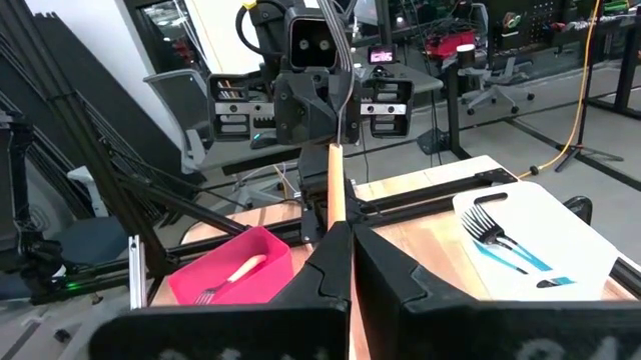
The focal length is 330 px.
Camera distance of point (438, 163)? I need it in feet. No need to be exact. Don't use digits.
nine feet
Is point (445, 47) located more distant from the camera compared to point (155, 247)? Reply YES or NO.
YES
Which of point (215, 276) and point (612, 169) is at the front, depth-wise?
point (215, 276)
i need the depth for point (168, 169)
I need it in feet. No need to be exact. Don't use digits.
ten feet
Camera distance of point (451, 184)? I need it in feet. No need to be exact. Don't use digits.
two feet
